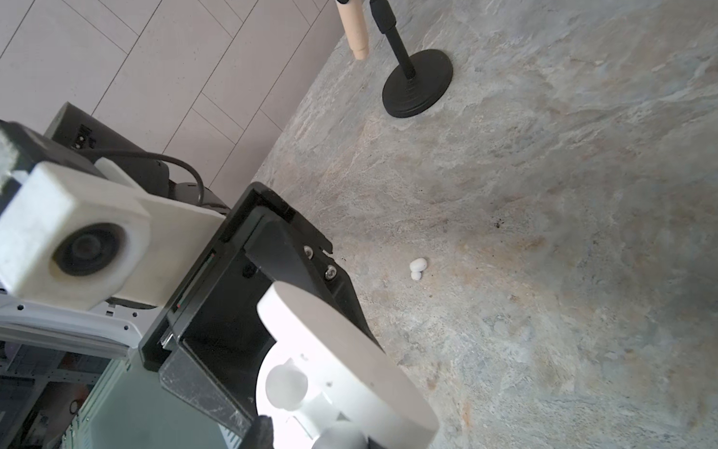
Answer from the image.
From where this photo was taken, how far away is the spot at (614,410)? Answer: 29.1 centimetres
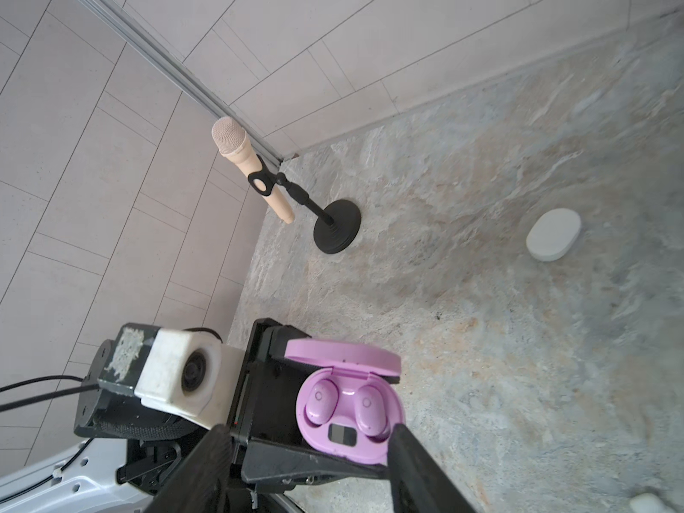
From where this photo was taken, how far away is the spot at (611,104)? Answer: 41.8 centimetres
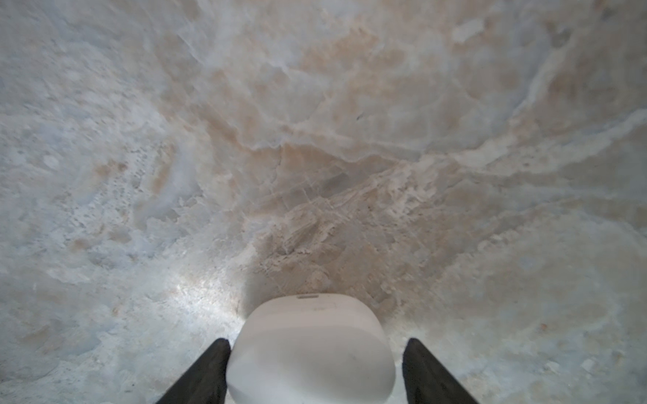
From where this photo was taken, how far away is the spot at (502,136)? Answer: 9.4 centimetres
